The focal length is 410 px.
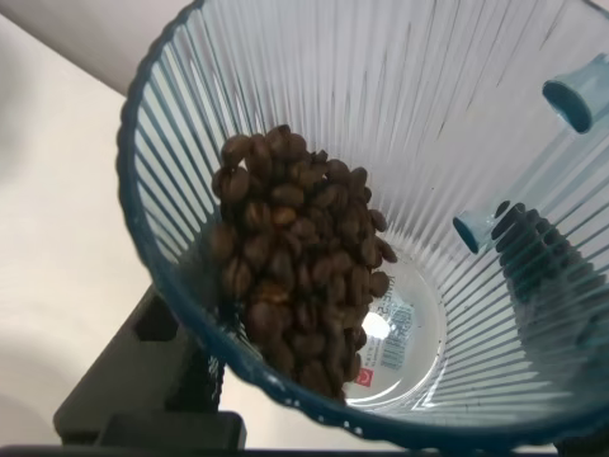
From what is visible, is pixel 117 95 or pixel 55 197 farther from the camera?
pixel 117 95

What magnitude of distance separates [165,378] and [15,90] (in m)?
0.35

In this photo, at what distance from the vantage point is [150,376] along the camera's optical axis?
0.07m

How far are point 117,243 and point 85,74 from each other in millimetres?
151

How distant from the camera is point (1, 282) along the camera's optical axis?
0.954ft

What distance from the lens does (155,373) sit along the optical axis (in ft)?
0.24

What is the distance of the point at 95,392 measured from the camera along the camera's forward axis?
0.230 ft

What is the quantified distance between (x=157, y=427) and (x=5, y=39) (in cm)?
39.5

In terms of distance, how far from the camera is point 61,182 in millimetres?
328

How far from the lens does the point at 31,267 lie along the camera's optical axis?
0.30 meters

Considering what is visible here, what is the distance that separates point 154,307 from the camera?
0.09m

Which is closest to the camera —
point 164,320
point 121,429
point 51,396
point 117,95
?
point 121,429

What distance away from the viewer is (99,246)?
32.5cm

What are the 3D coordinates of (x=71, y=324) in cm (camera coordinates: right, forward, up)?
(-16.1, 29.9, -6.7)

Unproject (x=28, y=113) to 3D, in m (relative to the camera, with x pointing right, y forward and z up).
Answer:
(-0.210, 0.334, 0.088)

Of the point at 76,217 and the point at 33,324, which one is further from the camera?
the point at 76,217

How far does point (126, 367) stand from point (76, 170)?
0.31m

